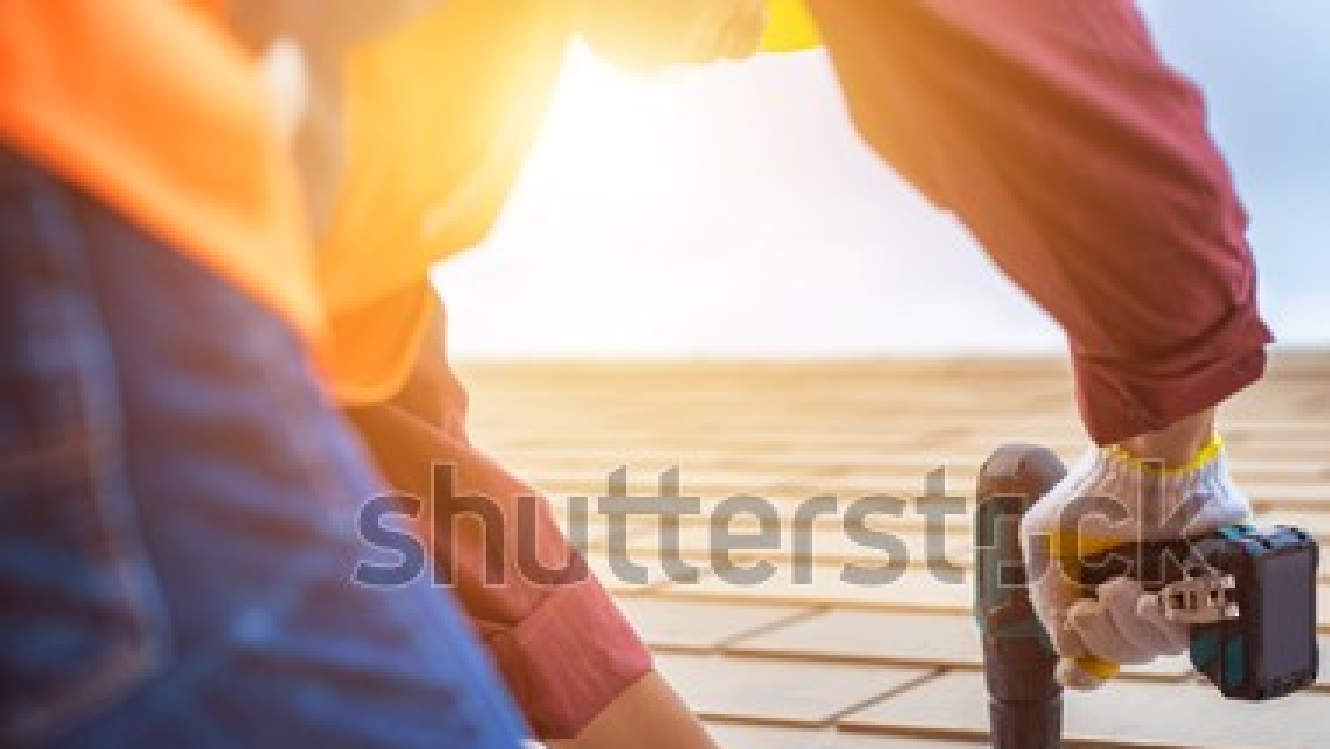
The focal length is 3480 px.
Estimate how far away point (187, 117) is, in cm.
121.7
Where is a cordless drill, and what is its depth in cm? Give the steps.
Location: (1188, 586)
Opposite edges: (978, 621), (1314, 603)
Apparent size = sqrt((1314 - 978)**2 + (621 - 603)**2) = 336 px
Real size ~ 18.4 cm
Depth = focal length * real size / apparent size = 3480 * 18.4 / 336 = 190.6 cm
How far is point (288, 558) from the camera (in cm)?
124.0
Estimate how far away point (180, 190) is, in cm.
121.9
